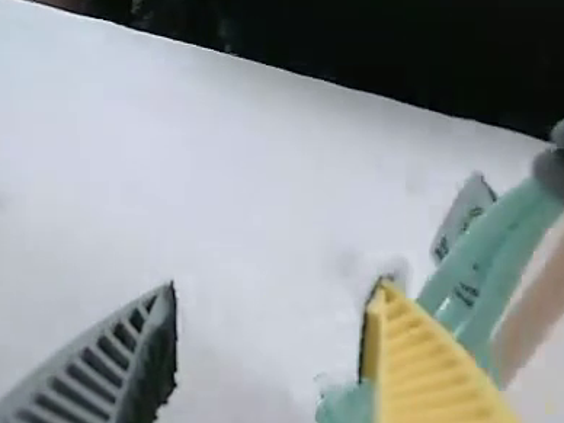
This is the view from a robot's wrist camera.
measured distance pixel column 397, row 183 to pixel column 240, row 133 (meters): 0.103
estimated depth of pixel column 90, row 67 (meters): 0.436
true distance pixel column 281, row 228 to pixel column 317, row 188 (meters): 0.044
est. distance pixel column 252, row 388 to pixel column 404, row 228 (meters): 0.145
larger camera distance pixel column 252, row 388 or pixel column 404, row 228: pixel column 404, row 228
